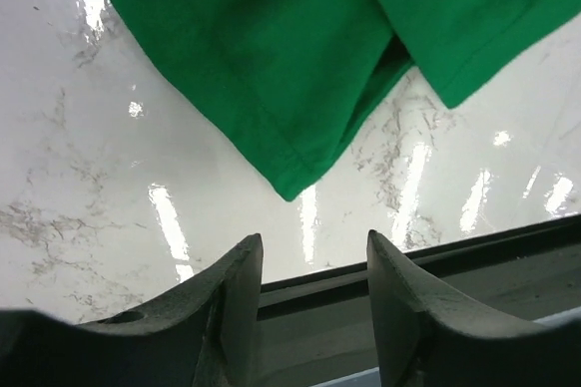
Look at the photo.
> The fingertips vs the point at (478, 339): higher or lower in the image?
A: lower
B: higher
B
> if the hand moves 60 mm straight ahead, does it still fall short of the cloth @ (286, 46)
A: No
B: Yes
A
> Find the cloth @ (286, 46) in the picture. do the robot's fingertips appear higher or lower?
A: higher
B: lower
B
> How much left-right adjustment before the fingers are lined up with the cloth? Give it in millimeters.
9 mm left
